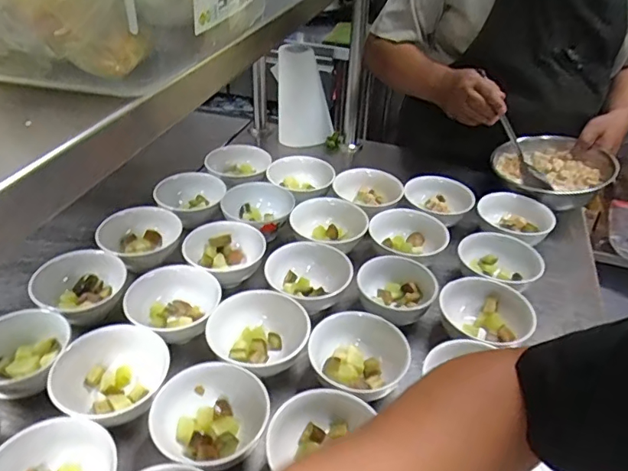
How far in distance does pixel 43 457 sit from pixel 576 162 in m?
0.956

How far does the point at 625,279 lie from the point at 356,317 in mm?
1751

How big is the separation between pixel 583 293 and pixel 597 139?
318 millimetres

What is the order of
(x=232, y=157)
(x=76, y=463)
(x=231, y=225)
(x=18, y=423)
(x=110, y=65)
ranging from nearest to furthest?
(x=110, y=65)
(x=76, y=463)
(x=18, y=423)
(x=231, y=225)
(x=232, y=157)

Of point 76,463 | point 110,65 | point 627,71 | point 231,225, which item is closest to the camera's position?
point 110,65

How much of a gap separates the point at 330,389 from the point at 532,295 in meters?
0.390

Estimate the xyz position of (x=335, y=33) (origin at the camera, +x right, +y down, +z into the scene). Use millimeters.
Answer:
(76, -722, 1791)

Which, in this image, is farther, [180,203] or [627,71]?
[627,71]

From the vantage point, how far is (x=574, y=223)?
914mm

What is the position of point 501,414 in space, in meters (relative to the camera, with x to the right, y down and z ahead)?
(0.125, 0.120, 0.336)

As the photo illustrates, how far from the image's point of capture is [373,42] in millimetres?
1070

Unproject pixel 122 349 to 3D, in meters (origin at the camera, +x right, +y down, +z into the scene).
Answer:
(-0.228, 0.136, 0.596)

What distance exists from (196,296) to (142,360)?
122 millimetres

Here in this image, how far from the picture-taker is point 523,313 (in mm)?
681

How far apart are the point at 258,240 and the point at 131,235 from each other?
0.653ft

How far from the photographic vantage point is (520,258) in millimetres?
777

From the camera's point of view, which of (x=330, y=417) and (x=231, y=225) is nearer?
(x=330, y=417)

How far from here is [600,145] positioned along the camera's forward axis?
0.943 meters

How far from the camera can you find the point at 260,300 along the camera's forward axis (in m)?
0.644

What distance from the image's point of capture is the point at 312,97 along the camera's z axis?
42.59 inches

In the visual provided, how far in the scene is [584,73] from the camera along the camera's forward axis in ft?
3.376

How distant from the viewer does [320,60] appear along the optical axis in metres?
1.877
